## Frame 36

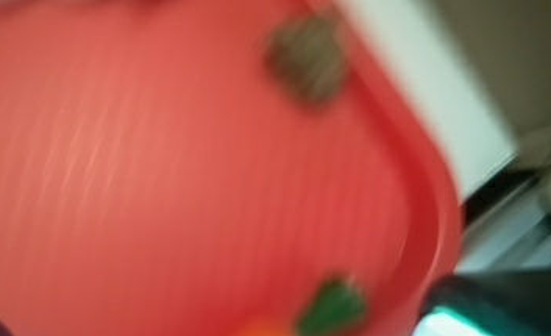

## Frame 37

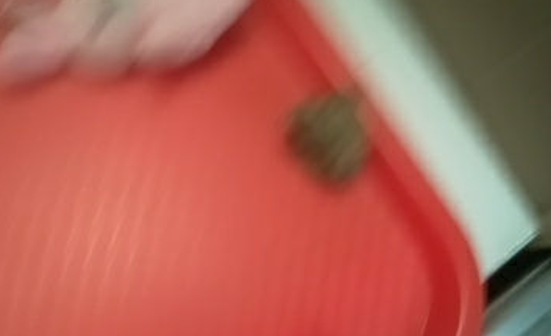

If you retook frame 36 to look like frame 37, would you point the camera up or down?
Up.
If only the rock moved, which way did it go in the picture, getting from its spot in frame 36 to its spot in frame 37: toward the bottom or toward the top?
Toward the bottom.
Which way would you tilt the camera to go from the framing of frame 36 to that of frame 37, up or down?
Up.
